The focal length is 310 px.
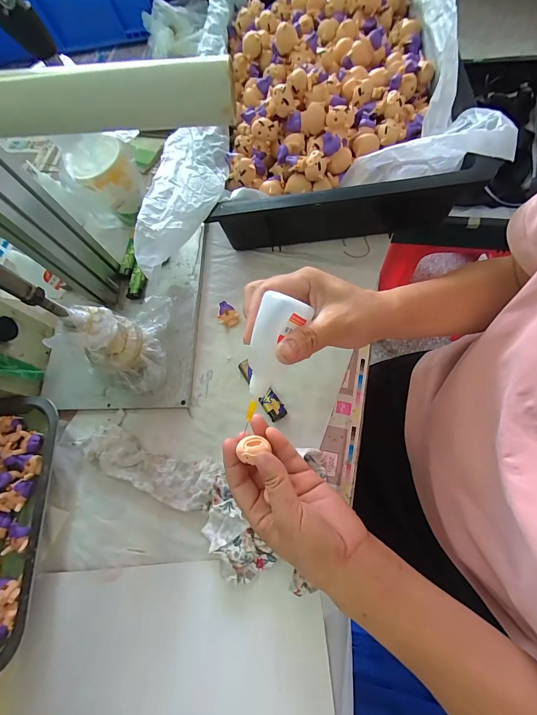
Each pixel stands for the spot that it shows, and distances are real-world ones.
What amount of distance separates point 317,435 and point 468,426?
0.15 metres

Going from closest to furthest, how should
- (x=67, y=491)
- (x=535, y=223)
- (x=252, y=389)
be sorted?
(x=252, y=389)
(x=535, y=223)
(x=67, y=491)

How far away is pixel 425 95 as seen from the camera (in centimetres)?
40.9

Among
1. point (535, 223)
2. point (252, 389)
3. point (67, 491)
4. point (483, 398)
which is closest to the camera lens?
point (252, 389)

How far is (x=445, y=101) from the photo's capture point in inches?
13.34

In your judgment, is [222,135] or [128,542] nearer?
[128,542]

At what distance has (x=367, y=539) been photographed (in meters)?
0.26

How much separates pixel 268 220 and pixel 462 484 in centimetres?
35.2

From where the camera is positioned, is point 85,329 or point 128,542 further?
point 128,542

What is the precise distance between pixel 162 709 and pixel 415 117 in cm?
68.5

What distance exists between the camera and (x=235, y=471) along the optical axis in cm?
28.6

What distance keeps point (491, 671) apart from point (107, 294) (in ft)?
1.71

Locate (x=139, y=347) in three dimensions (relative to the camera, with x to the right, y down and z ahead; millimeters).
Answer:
(-151, -11, 367)

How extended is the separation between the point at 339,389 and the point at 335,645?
23.8 centimetres

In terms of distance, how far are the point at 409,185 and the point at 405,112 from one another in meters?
0.13

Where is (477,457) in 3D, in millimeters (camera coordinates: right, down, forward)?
(202, 97, 305)

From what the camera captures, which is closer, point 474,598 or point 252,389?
point 252,389

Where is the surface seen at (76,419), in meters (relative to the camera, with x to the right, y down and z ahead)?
(-0.243, 0.079, 0.399)

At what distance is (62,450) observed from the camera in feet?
1.27

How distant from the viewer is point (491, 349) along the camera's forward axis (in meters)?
0.31

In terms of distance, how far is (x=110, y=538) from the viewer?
342 mm

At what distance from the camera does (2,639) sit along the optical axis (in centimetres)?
29.7

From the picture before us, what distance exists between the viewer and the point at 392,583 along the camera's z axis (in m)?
0.24
